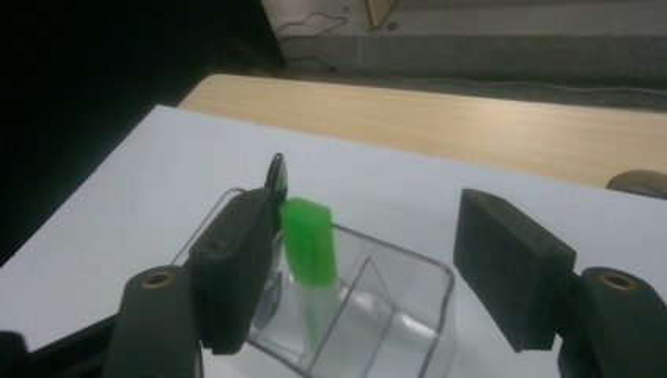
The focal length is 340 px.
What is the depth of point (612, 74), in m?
1.13
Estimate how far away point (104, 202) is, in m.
0.39
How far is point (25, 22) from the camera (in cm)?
77.7
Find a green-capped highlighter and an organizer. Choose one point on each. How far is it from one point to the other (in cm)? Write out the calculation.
Green-capped highlighter: at (304, 214), depth ≈ 13.8 cm
Organizer: at (390, 334), depth ≈ 21.6 cm
Gap in the image plane ≈ 9.5 cm
Depth gap = 21.6 - 13.8 = 7.8 cm
Straight-line distance = √(gap in the image plane² + depth gap²) = √(9.5² + 7.8²) = 12.3 cm
